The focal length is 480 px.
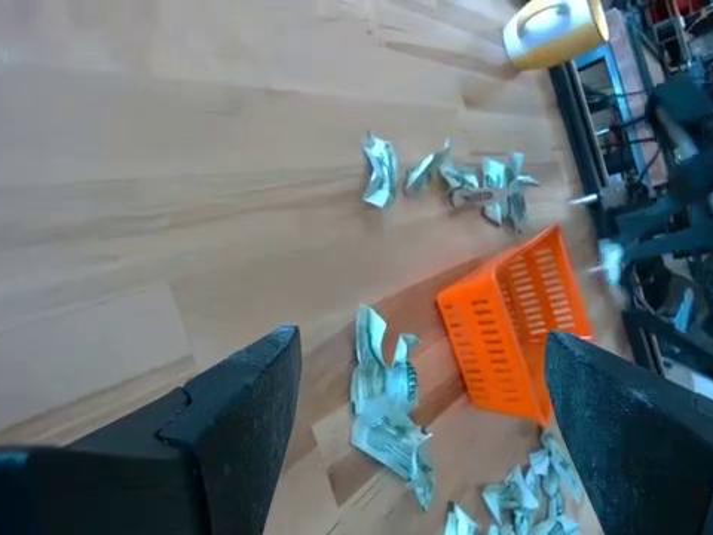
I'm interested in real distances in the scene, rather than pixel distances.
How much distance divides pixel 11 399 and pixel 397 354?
0.586 ft

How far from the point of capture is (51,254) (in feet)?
0.59

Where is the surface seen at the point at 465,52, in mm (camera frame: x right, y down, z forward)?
(111, -218, 483)

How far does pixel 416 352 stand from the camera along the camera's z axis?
318 millimetres

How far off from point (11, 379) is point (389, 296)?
7.91 inches

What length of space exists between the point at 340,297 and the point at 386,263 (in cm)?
5.2

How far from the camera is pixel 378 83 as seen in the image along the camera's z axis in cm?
35.5

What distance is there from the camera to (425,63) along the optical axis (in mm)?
417

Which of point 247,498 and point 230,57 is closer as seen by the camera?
point 247,498

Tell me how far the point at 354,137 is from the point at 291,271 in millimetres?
114

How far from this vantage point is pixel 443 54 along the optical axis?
44.5 cm

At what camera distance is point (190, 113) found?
23.4 cm

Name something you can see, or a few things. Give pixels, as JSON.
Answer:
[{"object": "tray", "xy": [516, 321]}]

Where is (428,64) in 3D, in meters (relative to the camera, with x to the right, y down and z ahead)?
(0.064, -0.178, 0.421)

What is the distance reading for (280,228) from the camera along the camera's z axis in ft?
0.85

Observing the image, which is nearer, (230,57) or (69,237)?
(69,237)

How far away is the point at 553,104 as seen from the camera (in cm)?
67.5

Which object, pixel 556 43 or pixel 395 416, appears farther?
pixel 556 43
